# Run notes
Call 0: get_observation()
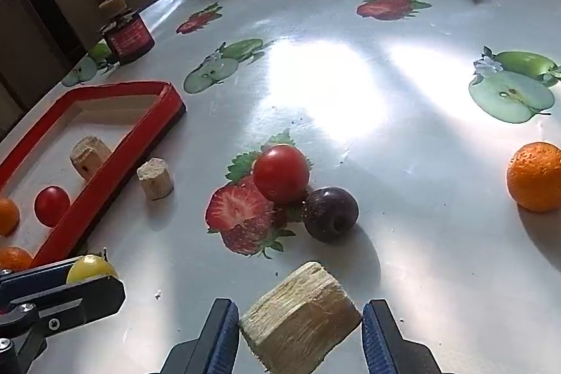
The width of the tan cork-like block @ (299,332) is 1.3 inches.
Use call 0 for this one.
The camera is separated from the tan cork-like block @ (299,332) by 4.5 inches.
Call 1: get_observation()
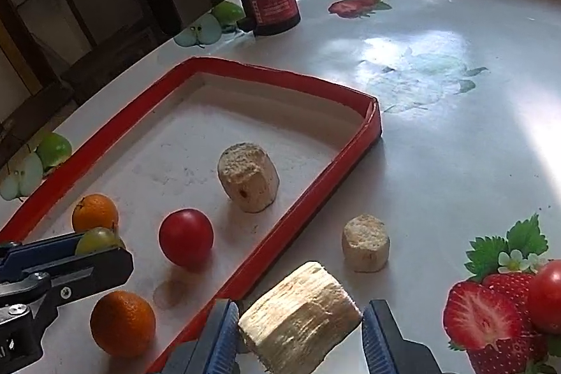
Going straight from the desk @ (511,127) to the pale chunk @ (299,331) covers 8.2 inches.
